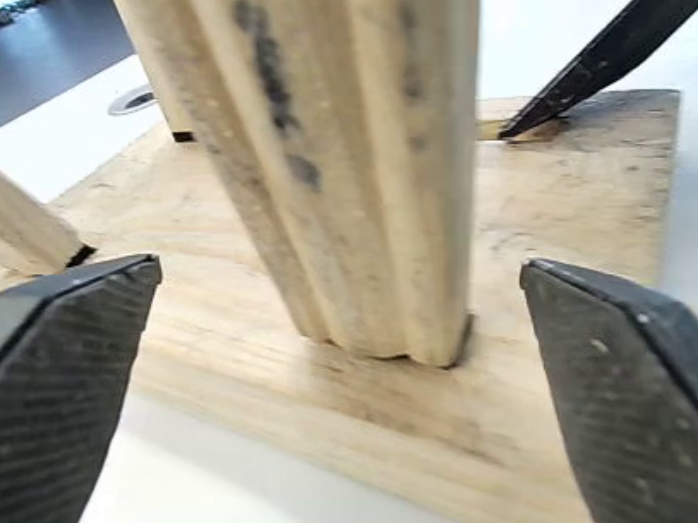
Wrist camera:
The spot at (445, 489) to the spot at (62, 280), how far?
1. 83 mm
2. 166 mm
Answer: 1
Give me the range from the camera to the spot at (98, 450).
1. 166 mm
2. 77 mm
Answer: 2
What's nearer the camera in this picture, the spot at (551, 110) or the spot at (31, 119)?
1. the spot at (551, 110)
2. the spot at (31, 119)
Answer: 1
Can you tell me which is farther away, the spot at (131, 331) or the spot at (445, 489)?
1. the spot at (131, 331)
2. the spot at (445, 489)
Answer: 2
How long would a straight line from the spot at (242, 141) to the spot at (551, 110) be?
1. 61 mm
2. 257 mm
3. 526 mm
4. 125 mm
Answer: 4
Camera-to-spot at (242, 141) range?
1. 174 mm
2. 84 mm
Answer: 2
Q: distance between the spot at (98, 450) and the spot at (31, 119)?
1. 787 mm
2. 454 mm
Answer: 2
Let me know the depth of the spot at (62, 280).
1. 19 mm
2. 9 mm
3. 78 mm
4. 39 mm
Answer: 3
